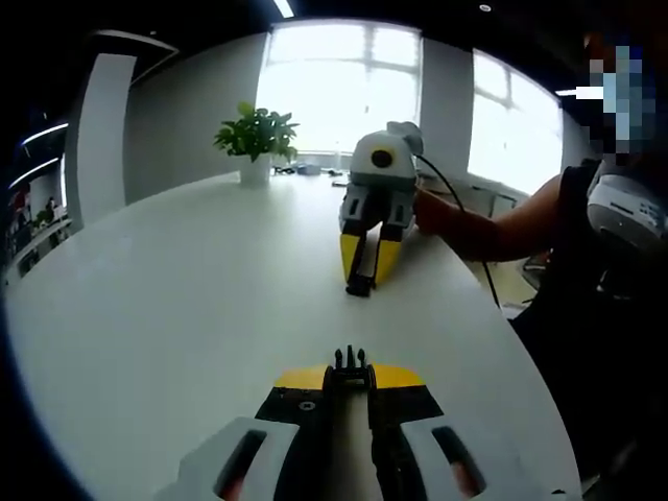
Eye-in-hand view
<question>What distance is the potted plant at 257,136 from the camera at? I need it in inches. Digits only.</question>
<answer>28</answer>
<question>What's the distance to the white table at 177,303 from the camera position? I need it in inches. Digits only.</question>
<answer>7</answer>
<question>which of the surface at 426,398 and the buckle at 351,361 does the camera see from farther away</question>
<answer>buckle at 351,361</answer>
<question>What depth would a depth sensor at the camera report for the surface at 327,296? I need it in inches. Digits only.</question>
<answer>8</answer>
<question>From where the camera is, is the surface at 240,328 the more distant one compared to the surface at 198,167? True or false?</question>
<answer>False</answer>
